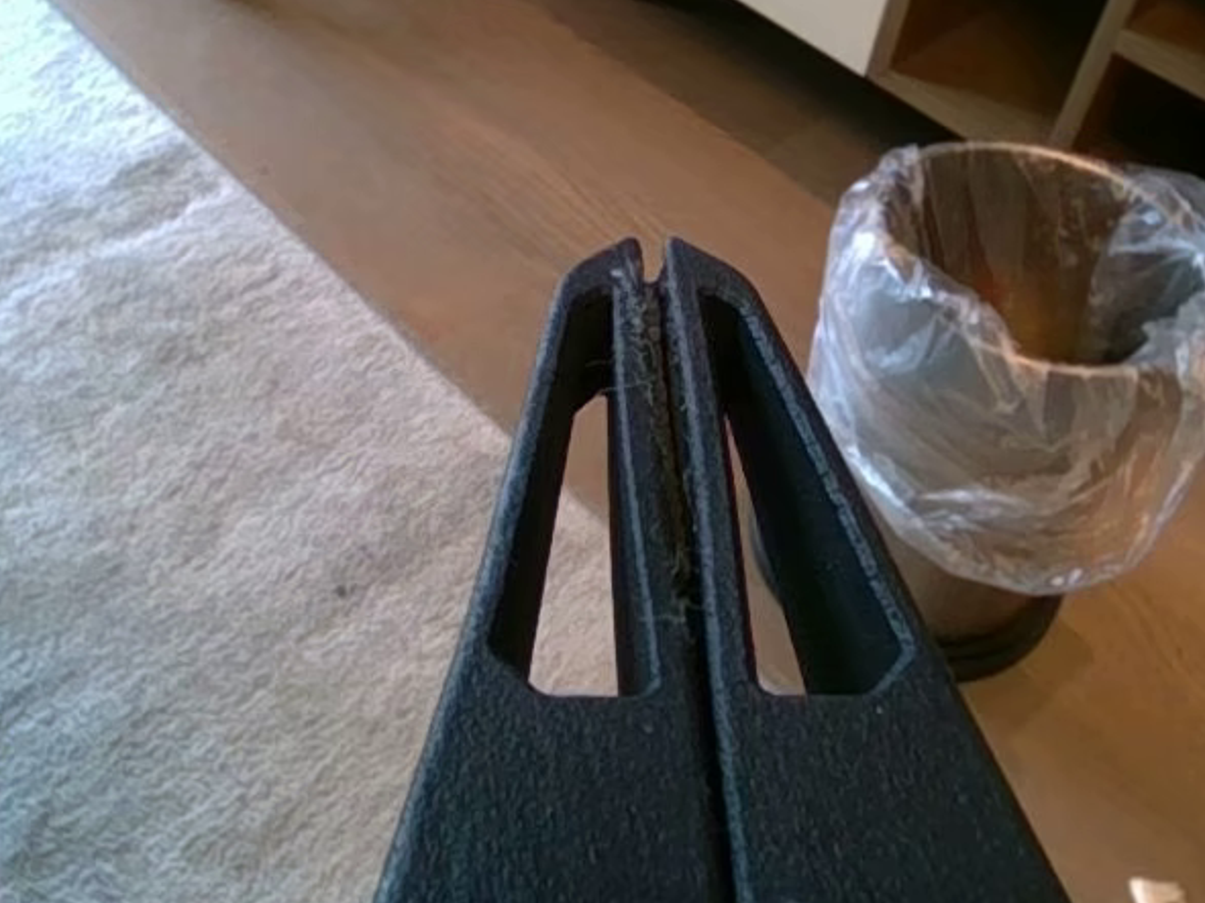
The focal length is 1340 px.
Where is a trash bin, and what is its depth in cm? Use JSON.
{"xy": [1028, 402], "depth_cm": 71.2}
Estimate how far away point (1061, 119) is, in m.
1.081
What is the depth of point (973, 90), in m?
1.166
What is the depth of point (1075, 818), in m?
0.868
